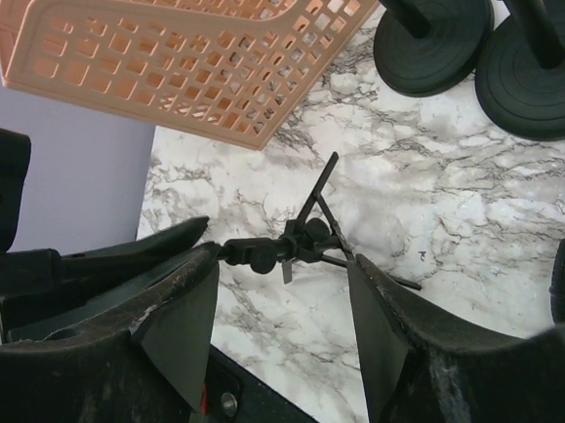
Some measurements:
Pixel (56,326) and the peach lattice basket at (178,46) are 0.245 meters apart.
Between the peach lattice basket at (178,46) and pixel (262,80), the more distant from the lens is pixel (262,80).
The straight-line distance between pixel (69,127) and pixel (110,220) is 0.178 meters.
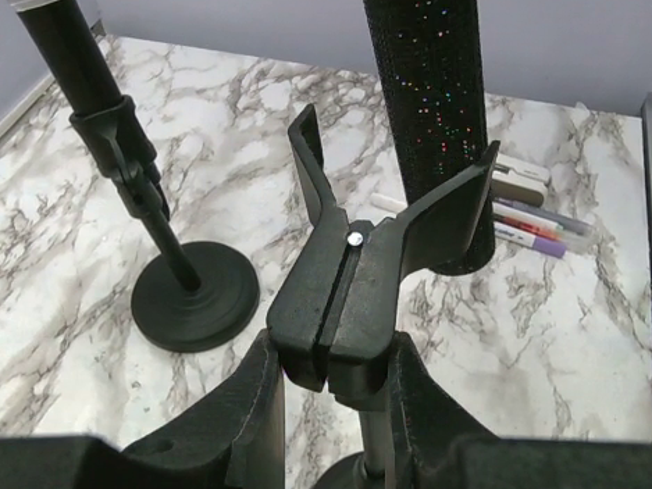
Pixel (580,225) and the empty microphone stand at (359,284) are 0.469 meters apart.
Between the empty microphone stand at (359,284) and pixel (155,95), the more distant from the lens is pixel (155,95).
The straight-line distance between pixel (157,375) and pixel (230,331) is 0.069 meters.
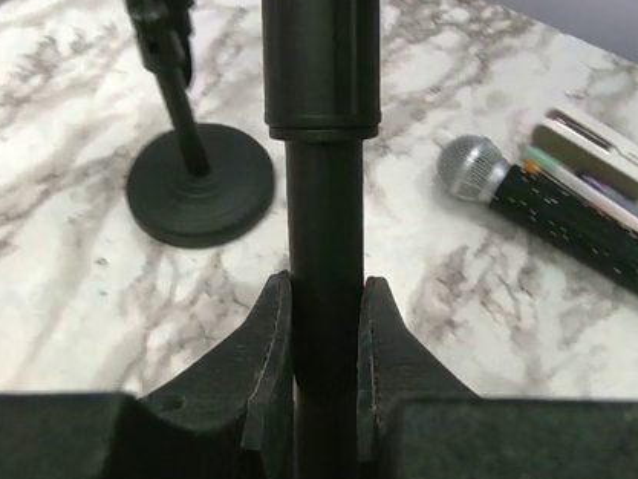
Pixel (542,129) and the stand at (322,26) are 0.418 meters apart.
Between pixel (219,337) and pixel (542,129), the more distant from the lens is pixel (542,129).
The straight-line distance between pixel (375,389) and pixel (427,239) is 0.377 meters.
